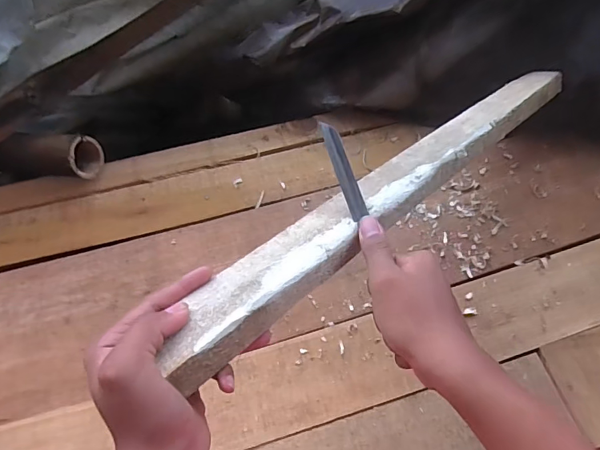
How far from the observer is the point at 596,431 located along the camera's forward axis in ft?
1.668

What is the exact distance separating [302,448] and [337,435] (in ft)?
0.140

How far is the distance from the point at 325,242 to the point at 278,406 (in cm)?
26.4

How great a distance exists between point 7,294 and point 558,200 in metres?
0.795

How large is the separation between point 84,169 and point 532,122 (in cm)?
70.9

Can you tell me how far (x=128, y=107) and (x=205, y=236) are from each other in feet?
1.746

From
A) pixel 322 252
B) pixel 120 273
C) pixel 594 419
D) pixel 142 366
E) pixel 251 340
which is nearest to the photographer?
pixel 142 366

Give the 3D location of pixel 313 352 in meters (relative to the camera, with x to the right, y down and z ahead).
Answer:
(0.017, 0.161, 0.561)

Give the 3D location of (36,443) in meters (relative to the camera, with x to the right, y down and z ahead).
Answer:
(-0.310, 0.257, 0.524)

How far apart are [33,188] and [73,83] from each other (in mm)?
183

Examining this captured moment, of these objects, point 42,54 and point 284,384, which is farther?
point 42,54

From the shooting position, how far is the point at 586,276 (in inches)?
23.81

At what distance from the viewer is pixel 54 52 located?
669 millimetres

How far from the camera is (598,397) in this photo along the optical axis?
52.7cm

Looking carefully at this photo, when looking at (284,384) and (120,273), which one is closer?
(284,384)

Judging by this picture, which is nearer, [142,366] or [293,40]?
[142,366]

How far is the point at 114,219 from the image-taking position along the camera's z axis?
0.673 metres

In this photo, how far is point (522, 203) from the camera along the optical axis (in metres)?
0.662

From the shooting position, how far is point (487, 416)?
0.289 m

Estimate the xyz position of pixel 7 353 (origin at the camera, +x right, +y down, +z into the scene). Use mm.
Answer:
(-376, 165, 573)

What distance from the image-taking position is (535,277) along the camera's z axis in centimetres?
61.0

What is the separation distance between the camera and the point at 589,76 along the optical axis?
64.1 centimetres

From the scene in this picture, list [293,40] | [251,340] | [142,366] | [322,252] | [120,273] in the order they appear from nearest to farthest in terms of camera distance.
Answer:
1. [142,366]
2. [251,340]
3. [322,252]
4. [120,273]
5. [293,40]
